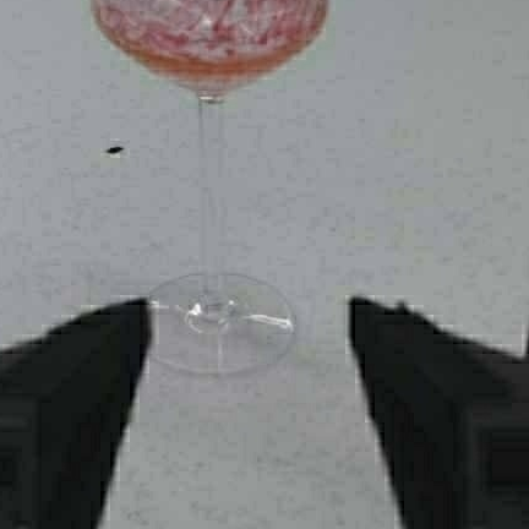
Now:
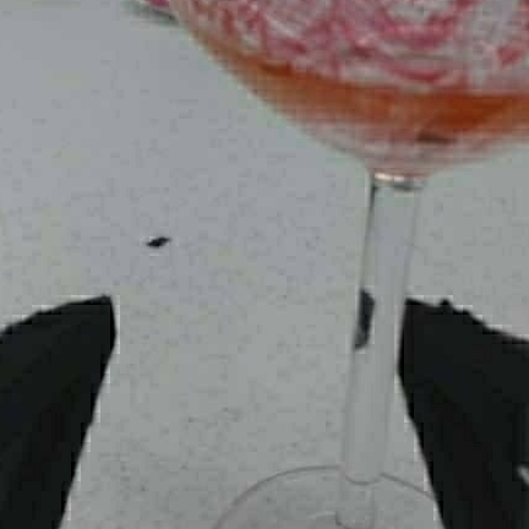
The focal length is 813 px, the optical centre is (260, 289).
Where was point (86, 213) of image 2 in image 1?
[64, 132]
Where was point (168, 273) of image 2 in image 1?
[120, 169]
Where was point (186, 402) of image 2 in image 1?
[130, 241]
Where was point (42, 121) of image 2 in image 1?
[27, 65]
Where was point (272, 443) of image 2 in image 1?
[179, 260]
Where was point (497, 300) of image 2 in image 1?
[335, 181]
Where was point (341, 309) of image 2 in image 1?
[232, 188]
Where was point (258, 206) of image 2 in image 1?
[185, 124]
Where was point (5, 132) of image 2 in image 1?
[0, 74]
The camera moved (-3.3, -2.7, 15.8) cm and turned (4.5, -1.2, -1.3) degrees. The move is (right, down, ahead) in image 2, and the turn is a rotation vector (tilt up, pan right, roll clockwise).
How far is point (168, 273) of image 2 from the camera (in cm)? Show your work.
Same point in image 1: (120, 169)
Lens distortion: small
Corrected for the turn = (120, 169) rotated by (-4.5, 1.2, 1.3) degrees = (141, 231)
Shift in y = 231 − 273 = -42 px
Pixels from centre = 231 − 289 = -58 px
Depth = (focal length × move down − pixels from centre × move ahead) / shift = (813 × (-2.7) − (-58) × 15.8) / (-42) = (-2195.1 − (-916.4)) / (-42) = -1278.7 / (-42) = 30.4 cm
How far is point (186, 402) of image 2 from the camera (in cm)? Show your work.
Same point in image 1: (130, 241)
Lens distortion: small
Corrected for the turn = (130, 241) rotated by (-4.5, 1.2, 1.3) degrees = (148, 302)
Shift in y = 302 − 402 = -100 px
Pixels from centre = 302 − 289 = 13 px
Depth = (focal length × move down − pixels from centre × move ahead) / shift = (813 × (-2.7) − 13 × 15.8) / (-100) = (-2195.1 − 205.4) / (-100) = -2400.5 / (-100) = 24.0 cm
